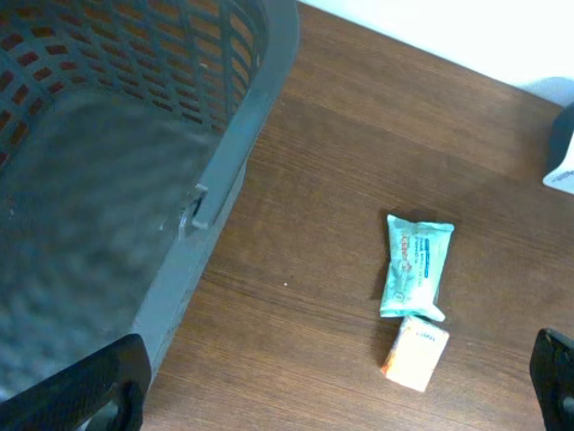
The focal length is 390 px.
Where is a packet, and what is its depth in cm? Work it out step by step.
Location: (420, 240)
Edges: (413, 314), (420, 223)
Size in pixels = √((420 − 413)² + (314 − 223)²) = 91 px
True size ≈ 11.4 cm
Distance from the camera = focal length × true size ÷ size in pixels = 390 × 11.4 ÷ 91 = 48.9 cm
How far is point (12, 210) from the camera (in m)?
0.429
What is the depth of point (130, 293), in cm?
43.3
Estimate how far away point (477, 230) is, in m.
0.537
